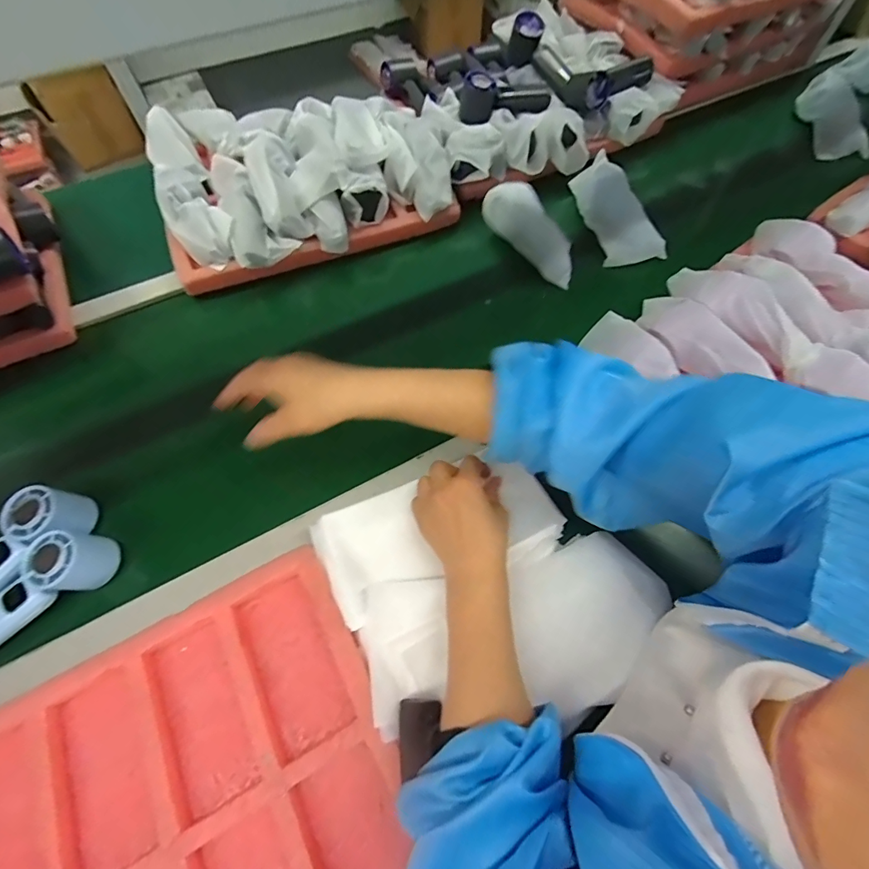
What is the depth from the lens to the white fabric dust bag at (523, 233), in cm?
64.5
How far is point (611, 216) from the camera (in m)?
0.65
